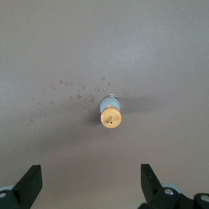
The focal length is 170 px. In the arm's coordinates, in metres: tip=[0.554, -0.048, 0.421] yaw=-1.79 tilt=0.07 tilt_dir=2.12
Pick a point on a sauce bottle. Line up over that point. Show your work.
Sauce bottle: at (110, 114)
Spot straight below the gripper: (103, 110)
Error right in the picture ≈ 0.018 m
Error up in the picture ≈ -0.008 m
Picture right, in the arm's axes = (cos(yaw), sin(yaw)) = (cos(-1.79), sin(-1.79)) = (-0.217, -0.976)
Picture up, in the arm's axes = (-sin(yaw), cos(yaw)) = (0.976, -0.217)
Move = error right × picture right + error up × picture up = 0.018 × (-0.217, -0.976) + (-0.008) × (0.976, -0.217) = (-0.012, -0.016) m
Goal = tip + move = (0.554, -0.048) + (-0.012, -0.016) = (0.542, -0.064) m
Length of the move = √((-0.012)² + (-0.016)²) = 0.02000 m
Already lined up (within 0.02 m)? 0.02000 ≥ 0.02, so no
